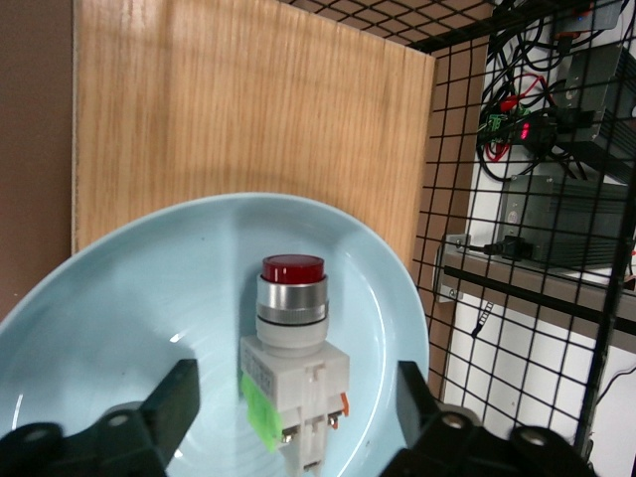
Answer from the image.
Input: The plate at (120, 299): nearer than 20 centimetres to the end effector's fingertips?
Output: yes
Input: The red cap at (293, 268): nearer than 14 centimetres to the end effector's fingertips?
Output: yes
